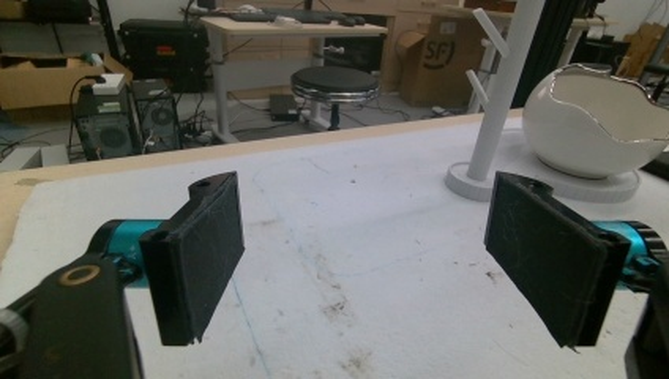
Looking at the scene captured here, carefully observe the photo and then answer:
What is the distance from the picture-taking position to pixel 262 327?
0.200m

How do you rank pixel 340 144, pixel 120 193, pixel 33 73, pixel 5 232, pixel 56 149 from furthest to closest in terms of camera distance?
pixel 33 73, pixel 56 149, pixel 340 144, pixel 120 193, pixel 5 232

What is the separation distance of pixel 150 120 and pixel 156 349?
151.8 cm

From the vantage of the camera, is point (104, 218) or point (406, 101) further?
point (406, 101)

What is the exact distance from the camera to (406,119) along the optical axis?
2472 mm

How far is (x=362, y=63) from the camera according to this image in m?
2.979

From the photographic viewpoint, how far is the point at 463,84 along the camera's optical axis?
8.895 ft

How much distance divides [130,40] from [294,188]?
2.529m

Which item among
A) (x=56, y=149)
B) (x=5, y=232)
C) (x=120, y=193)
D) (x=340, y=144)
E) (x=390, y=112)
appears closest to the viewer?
(x=5, y=232)

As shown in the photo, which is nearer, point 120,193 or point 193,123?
point 120,193

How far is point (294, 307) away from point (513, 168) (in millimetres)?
298

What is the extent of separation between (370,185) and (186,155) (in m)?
0.213

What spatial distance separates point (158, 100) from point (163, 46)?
112.1 centimetres

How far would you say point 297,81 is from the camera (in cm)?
118.3

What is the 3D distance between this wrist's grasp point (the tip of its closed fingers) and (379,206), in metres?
0.208

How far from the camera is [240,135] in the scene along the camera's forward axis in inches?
78.40

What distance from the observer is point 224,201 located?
92 millimetres

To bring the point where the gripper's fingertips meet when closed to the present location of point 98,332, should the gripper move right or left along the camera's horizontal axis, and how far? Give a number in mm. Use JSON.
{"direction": "left", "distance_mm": 45}

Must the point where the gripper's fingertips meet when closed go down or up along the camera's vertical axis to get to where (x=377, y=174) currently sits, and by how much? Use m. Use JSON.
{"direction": "up", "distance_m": 0.024}

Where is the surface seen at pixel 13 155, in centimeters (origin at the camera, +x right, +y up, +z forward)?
(-127.5, 13.4, 134.8)

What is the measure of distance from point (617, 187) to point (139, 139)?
60.16 inches

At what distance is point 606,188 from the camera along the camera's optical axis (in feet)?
1.174

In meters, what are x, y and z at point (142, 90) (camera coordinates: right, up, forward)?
(-0.853, 0.437, 1.510)

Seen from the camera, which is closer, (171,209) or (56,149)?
(171,209)

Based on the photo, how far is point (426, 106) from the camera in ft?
9.048

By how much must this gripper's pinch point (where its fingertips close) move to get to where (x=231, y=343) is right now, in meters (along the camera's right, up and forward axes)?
(-0.067, -0.078, 0.076)

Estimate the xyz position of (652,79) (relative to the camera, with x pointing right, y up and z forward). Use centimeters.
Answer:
(290.8, 100.4, 311.7)
